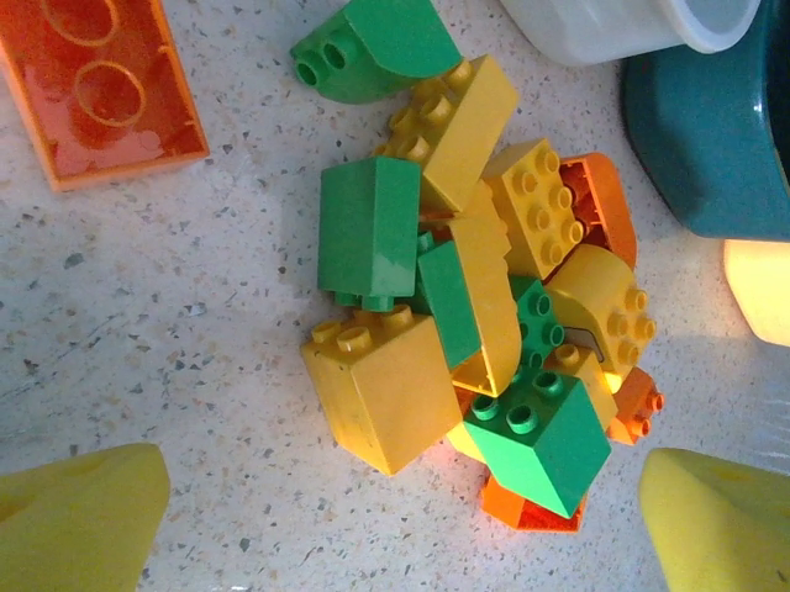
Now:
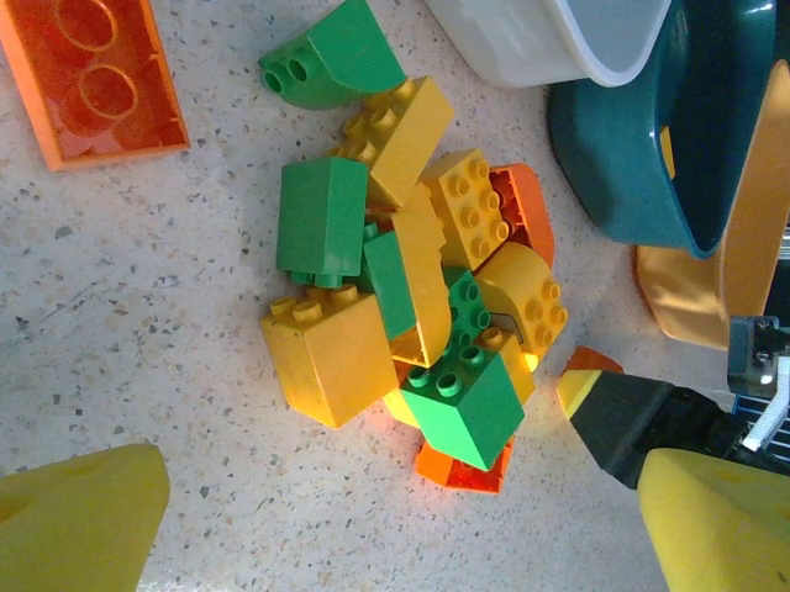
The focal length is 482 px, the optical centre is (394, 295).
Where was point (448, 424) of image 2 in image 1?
[522, 464]
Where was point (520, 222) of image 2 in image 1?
[596, 221]
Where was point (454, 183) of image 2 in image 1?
[520, 179]
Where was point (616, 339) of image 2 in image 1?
[702, 346]
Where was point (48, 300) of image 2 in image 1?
[60, 339]
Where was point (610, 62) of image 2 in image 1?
[710, 22]
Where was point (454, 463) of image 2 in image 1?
[527, 503]
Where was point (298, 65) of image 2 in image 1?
[334, 51]
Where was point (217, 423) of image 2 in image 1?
[257, 467]
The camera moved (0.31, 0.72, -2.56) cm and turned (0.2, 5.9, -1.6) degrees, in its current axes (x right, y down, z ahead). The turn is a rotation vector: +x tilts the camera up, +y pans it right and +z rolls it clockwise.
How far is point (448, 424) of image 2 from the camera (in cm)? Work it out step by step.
In image 1: (522, 464)
Lens distortion: small
Without the rotation = (522, 464) rotated by (-0.2, -5.9, 1.6) degrees = (466, 465)
Parallax in y = 465 - 424 = 41 px
Pixels from centre = 465 - 295 = 170 px
Depth = (focal length · move down - pixels from centre · move ahead) / parallax = (482 · 0.72 - 170 · (-2.56)) / 41 = (347.04 - (-435.2)) / 41 = 782.24 / 41 = 19.1 cm
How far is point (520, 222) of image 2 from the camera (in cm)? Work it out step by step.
In image 1: (596, 221)
Lens distortion: small
Without the rotation = (596, 221) rotated by (-0.2, -5.9, 1.6) degrees = (542, 230)
Parallax in x = 542 - 520 = 22 px
Pixels from centre = 542 - 394 = 148 px
Depth = (focal length · move right - pixels from centre · move ahead) / parallax = (482 · 0.31 - 148 · (-2.56)) / 22 = (149.42 - (-378.88)) / 22 = 528.3 / 22 = 24.0 cm
